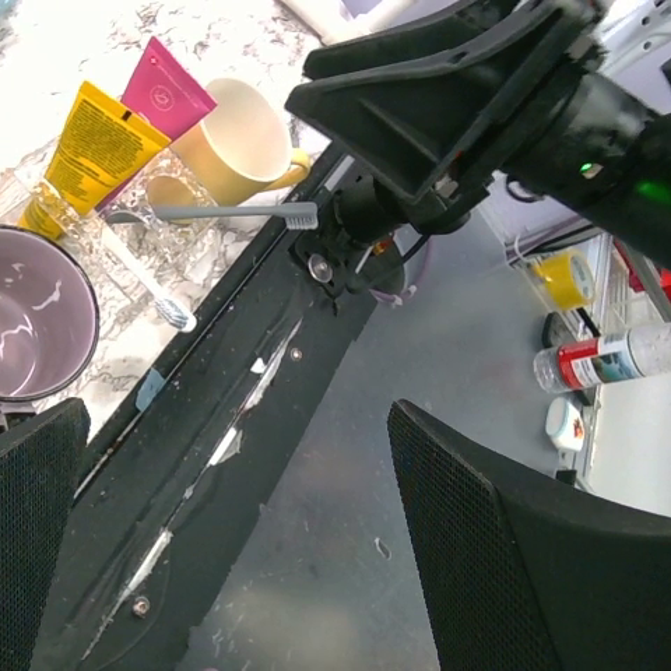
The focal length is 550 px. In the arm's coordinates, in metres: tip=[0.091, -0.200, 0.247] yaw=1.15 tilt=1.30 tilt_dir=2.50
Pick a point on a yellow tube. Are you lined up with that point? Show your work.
Yellow tube: pixel (106, 143)
Going straight down, the gripper lands at: (10, 483)
Error right in the picture ≈ -0.011 m (measured in the arm's xy plane; from this camera angle, the point appears right of the landing spot)
Error up in the picture ≈ 0.152 m
Picture right, in the arm's axes = (cos(yaw), sin(yaw)) = (cos(1.15), sin(1.15)) = (0.408, 0.913)
Picture up, in the arm's axes = (-sin(yaw), cos(yaw)) = (-0.913, 0.408)
Move = error right * picture right + error up * picture up = -0.011 * (0.408, 0.913) + 0.152 * (-0.913, 0.408) = (-0.143, 0.052) m
Target = tip + move = (0.091, -0.200) + (-0.143, 0.052) = (-0.052, -0.148) m
Distance to move = sqrt((-0.143)^2 + 0.052^2) = 0.152 m
Lined up (within 0.02 m)? 0.152 >= 0.02, so no
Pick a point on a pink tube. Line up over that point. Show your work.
Pink tube: pixel (162, 94)
Going straight down, the gripper lands at: (10, 483)
Error right in the picture ≈ 0.015 m
Error up in the picture ≈ 0.196 m
Picture right, in the arm's axes = (cos(yaw), sin(yaw)) = (cos(1.15), sin(1.15)) = (0.408, 0.913)
Picture up, in the arm's axes = (-sin(yaw), cos(yaw)) = (-0.913, 0.408)
Move = error right * picture right + error up * picture up = 0.015 * (0.408, 0.913) + 0.196 * (-0.913, 0.408) = (-0.173, 0.094) m
Target = tip + move = (0.091, -0.200) + (-0.173, 0.094) = (-0.082, -0.106) m
Distance to move = sqrt((-0.173)^2 + 0.094^2) = 0.197 m
Lined up already (within 0.02 m)? 0.197 >= 0.02, so no
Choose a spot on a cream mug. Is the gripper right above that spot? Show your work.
Cream mug: pixel (239, 153)
Going straight down, the gripper lands at: (10, 483)
Error right in the picture ≈ 0.116 m
Error up in the picture ≈ 0.252 m
Picture right, in the arm's axes = (cos(yaw), sin(yaw)) = (cos(1.15), sin(1.15)) = (0.408, 0.913)
Picture up, in the arm's axes = (-sin(yaw), cos(yaw)) = (-0.913, 0.408)
Move = error right * picture right + error up * picture up = 0.116 * (0.408, 0.913) + 0.252 * (-0.913, 0.408) = (-0.183, 0.209) m
Target = tip + move = (0.091, -0.200) + (-0.183, 0.209) = (-0.092, 0.009) m
Distance to move = sqrt((-0.183)^2 + 0.209^2) = 0.278 m
Lined up (within 0.02 m)? 0.278 >= 0.02, so no
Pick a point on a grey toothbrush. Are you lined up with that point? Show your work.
Grey toothbrush: pixel (299, 215)
Going straight down, the gripper lands at: (10, 483)
Error right in the picture ≈ 0.114 m
Error up in the picture ≈ 0.157 m
Picture right, in the arm's axes = (cos(yaw), sin(yaw)) = (cos(1.15), sin(1.15)) = (0.408, 0.913)
Picture up, in the arm's axes = (-sin(yaw), cos(yaw)) = (-0.913, 0.408)
Move = error right * picture right + error up * picture up = 0.114 * (0.408, 0.913) + 0.157 * (-0.913, 0.408) = (-0.097, 0.168) m
Target = tip + move = (0.091, -0.200) + (-0.097, 0.168) = (-0.006, -0.032) m
Distance to move = sqrt((-0.097)^2 + 0.168^2) = 0.194 m
Lined up (within 0.02 m)? 0.194 >= 0.02, so no
